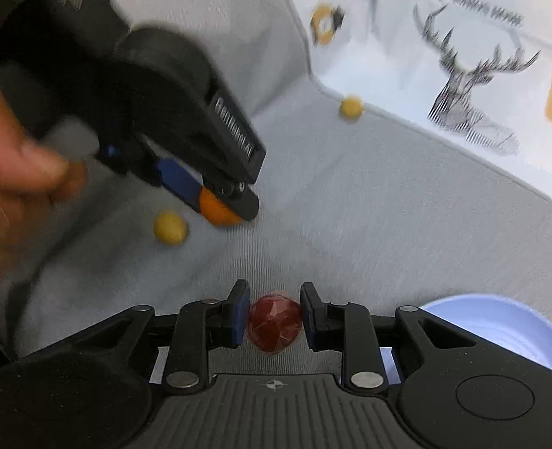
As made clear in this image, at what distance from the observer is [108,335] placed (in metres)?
0.07

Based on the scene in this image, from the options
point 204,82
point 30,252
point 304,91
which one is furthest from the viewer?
point 304,91

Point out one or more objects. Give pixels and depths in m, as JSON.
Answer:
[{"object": "dark red fruit", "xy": [274, 326], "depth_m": 0.124}, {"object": "pale blue bowl", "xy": [529, 336], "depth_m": 0.152}]

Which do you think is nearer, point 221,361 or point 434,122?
point 221,361

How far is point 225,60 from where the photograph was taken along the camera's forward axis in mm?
272

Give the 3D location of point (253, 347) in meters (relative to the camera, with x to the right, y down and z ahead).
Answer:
(-0.014, 0.077, 0.187)

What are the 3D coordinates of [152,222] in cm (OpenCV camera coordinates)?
(-10.6, -0.2, 25.4)

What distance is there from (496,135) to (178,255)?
1.223ft

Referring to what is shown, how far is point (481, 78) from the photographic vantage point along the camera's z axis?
0.31m

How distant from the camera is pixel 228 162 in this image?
126mm

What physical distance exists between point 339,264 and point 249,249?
0.07m

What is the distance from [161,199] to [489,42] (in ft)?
1.48

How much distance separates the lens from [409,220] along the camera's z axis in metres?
0.24

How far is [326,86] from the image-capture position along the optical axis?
1.217 feet

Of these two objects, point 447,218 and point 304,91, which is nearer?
point 447,218

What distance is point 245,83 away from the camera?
30.7 cm

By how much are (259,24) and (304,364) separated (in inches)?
12.36

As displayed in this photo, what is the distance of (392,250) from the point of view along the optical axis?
0.23m
